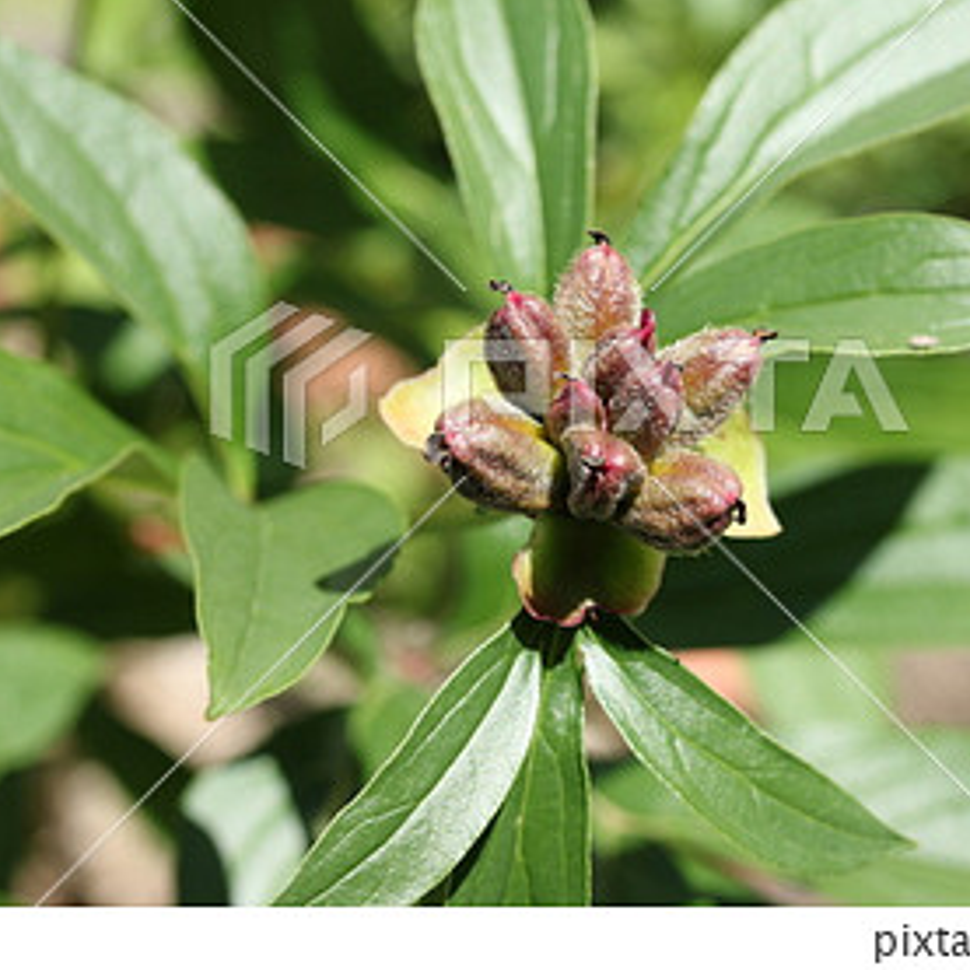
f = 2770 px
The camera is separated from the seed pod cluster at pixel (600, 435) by 24.9 centimeters.
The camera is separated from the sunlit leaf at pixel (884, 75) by 28.3 centimeters.
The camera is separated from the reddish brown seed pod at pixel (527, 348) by 25.4 centimeters.
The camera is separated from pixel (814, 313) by 26.2 centimeters.
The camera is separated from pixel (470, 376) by 25.8 centimeters.
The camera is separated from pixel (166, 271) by 29.6 centimeters.
